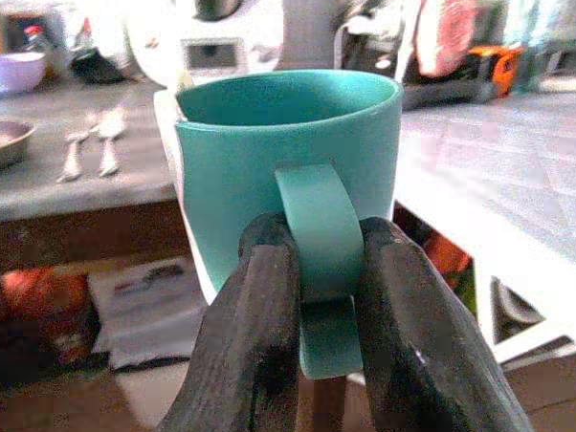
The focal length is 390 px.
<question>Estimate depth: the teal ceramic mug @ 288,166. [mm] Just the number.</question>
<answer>96</answer>
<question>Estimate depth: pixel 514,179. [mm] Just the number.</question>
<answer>385</answer>
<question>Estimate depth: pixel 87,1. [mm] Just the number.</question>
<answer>823</answer>
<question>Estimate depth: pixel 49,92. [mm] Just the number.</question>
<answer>788</answer>
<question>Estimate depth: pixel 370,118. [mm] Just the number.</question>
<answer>98</answer>
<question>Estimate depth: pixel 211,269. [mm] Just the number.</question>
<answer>128</answer>
